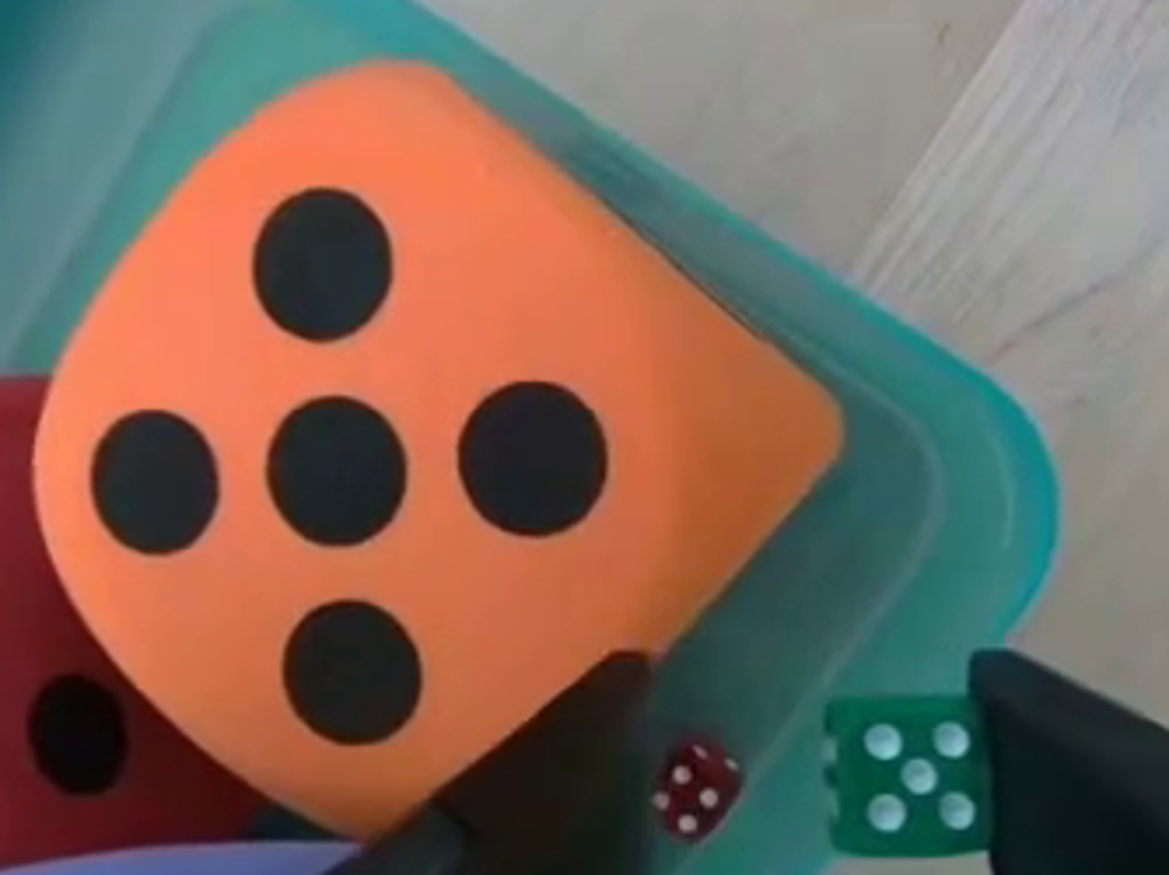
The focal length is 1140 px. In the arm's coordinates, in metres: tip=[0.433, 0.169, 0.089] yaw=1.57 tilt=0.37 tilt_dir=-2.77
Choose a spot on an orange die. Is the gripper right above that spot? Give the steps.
Orange die: at (400, 449)
Going straight down, the gripper lands at: (836, 595)
Error right in the image ≈ -0.045 m
Error up in the image ≈ 0.024 m
Image right, in the arm's axes = (cos(yaw), sin(yaw)) = (cos(1.57), sin(1.57)) = (0.001, 1.000)
Image up, in the arm's axes = (-sin(yaw), cos(yaw)) = (-1.000, 0.001)
Move = error right × image right + error up × image up = -0.045 × (0.001, 1.000) + 0.024 × (-1.000, 0.001) = (-0.024, -0.045) m
New position = tip + move = (0.433, 0.169) + (-0.024, -0.045) = (0.409, 0.124) m
Distance to move = √((-0.024)² + (-0.045)²) = 0.051 m
Lined up (within 0.02 m)? 0.051 ≥ 0.02, so no
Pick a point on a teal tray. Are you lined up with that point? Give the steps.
Teal tray: at (953, 463)
Going straight down, the gripper lands at: (836, 595)
Error right in the image ≈ 0.020 m
Error up in the image ≈ 0.023 m
Image right, in the arm's axes = (cos(yaw), sin(yaw)) = (cos(1.57), sin(1.57)) = (0.001, 1.000)
Image up, in the arm's axes = (-sin(yaw), cos(yaw)) = (-1.000, 0.001)
Move = error right × image right + error up × image up = 0.020 × (0.001, 1.000) + 0.023 × (-1.000, 0.001) = (-0.023, 0.020) m
New position = tip + move = (0.433, 0.169) + (-0.023, 0.020) = (0.410, 0.189) m
Distance to move = √((-0.023)² + 0.020²) = 0.030 m
Lined up (within 0.02 m)? 0.030 ≥ 0.02, so no
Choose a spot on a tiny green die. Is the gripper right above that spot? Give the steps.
Tiny green die: at (908, 768)
Going straight down, the gripper lands at: (836, 595)
Error right in the image ≈ 0.009 m
Error up in the image ≈ -0.006 m
Image right, in the arm's axes = (cos(yaw), sin(yaw)) = (cos(1.57), sin(1.57)) = (0.001, 1.000)
Image up, in the arm's axes = (-sin(yaw), cos(yaw)) = (-1.000, 0.001)
Move = error right × image right + error up × image up = 0.009 × (0.001, 1.000) + (-0.006) × (-1.000, 0.001) = (0.006, 0.009) m
New position = tip + move = (0.433, 0.169) + (0.006, 0.009) = (0.439, 0.178) m
Distance to move = √(0.006² + 0.009²) = 0.011 m
Lined up (within 0.02 m)? 0.011 < 0.02, so yes
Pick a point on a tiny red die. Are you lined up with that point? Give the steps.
Tiny red die: at (698, 785)
Going straight down, the gripper lands at: (836, 595)
Error right in the image ≈ -0.024 m
Error up in the image ≈ -0.034 m
Image right, in the arm's axes = (cos(yaw), sin(yaw)) = (cos(1.57), sin(1.57)) = (0.001, 1.000)
Image up, in the arm's axes = (-sin(yaw), cos(yaw)) = (-1.000, 0.001)
Move = error right × image right + error up × image up = -0.024 × (0.001, 1.000) + (-0.034) × (-1.000, 0.001) = (0.034, -0.024) m
New position = tip + move = (0.433, 0.169) + (0.034, -0.024) = (0.467, 0.145) m
Distance to move = √(0.034² + (-0.024)²) = 0.042 m
Lined up (within 0.02 m)? 0.042 ≥ 0.02, so no
